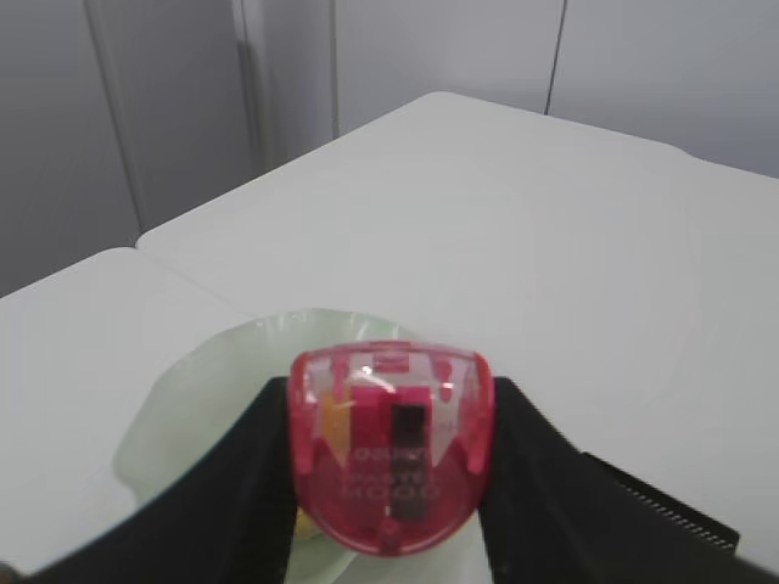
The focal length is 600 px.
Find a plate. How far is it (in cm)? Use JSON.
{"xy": [220, 403], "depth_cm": 44.0}
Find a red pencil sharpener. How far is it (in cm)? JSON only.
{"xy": [393, 461], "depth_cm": 10.0}
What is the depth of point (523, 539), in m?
0.084
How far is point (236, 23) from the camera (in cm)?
144.0
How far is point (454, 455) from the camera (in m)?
0.101
